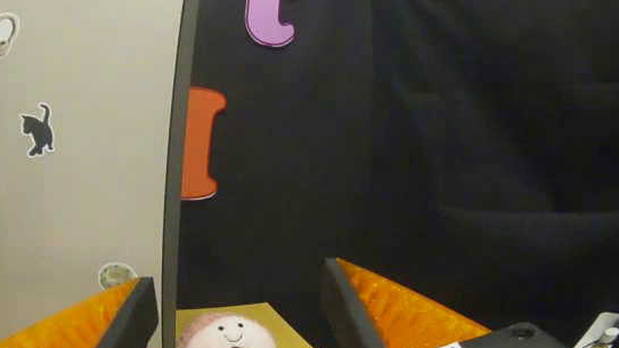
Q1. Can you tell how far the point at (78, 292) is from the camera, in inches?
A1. 12.5

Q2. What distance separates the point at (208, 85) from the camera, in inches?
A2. 30.2

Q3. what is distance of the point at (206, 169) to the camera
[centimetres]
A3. 78.5

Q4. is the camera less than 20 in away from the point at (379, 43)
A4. no

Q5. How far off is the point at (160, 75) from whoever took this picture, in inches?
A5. 13.2

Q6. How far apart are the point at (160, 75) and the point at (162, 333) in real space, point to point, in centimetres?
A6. 37.9

